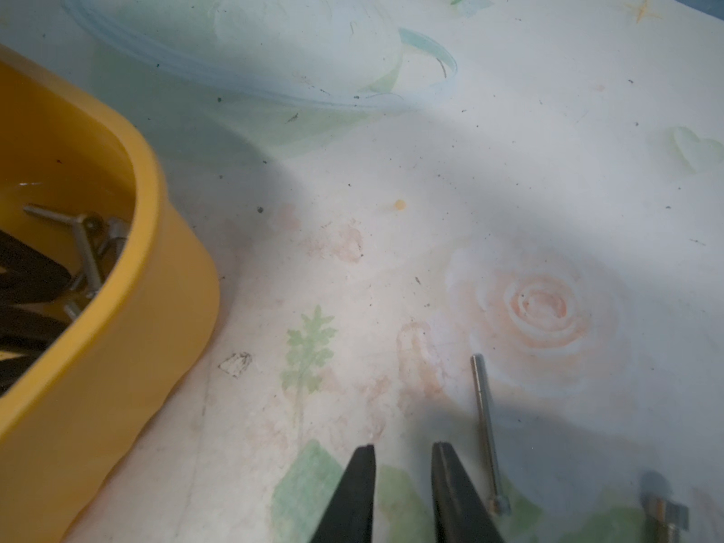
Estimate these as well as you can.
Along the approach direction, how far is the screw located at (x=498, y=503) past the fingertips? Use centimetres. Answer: Approx. 0.8 centimetres.
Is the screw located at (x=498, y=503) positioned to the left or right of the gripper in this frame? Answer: Right, no doubt.
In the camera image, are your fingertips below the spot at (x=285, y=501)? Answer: No.
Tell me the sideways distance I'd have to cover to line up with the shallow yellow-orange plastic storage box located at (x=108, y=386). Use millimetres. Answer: Around 80 millimetres left.
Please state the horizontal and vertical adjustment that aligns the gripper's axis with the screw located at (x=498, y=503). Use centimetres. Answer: It's 3.9 centimetres right and 3.6 centimetres down in the gripper's frame.
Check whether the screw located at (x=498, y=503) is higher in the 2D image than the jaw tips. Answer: No.
